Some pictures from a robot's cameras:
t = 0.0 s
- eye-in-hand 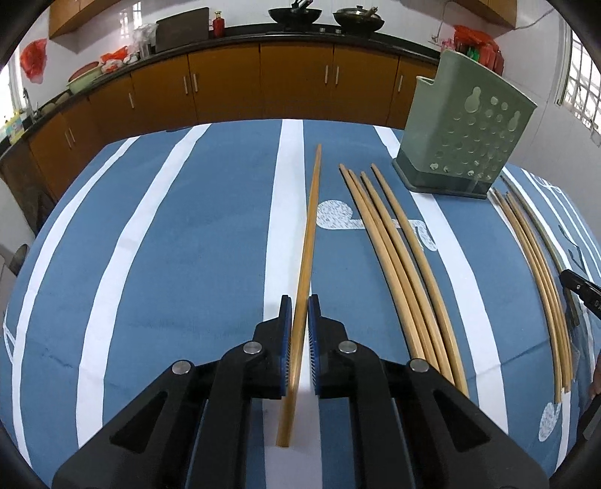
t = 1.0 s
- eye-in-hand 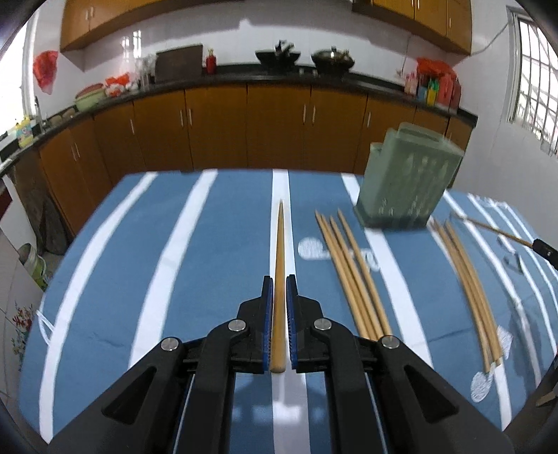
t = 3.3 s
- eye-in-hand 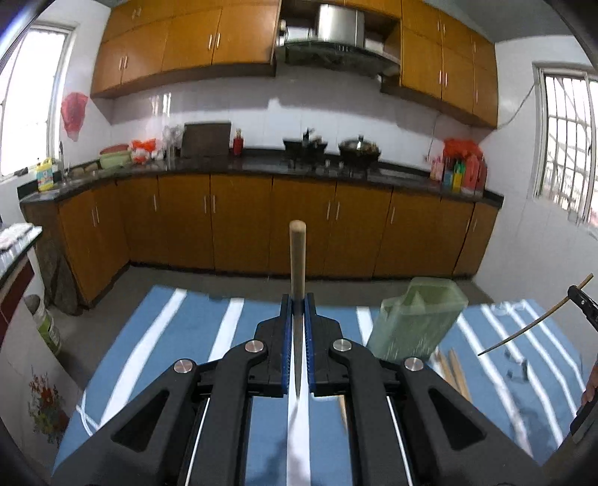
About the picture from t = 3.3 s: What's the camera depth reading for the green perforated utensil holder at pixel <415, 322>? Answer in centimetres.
27.8 cm
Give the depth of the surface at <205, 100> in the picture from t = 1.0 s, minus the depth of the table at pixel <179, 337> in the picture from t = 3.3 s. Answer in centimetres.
74.8 cm
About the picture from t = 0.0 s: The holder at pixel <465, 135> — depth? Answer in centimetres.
15.3 cm
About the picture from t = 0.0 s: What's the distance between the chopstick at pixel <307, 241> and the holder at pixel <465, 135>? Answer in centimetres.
17.4 cm
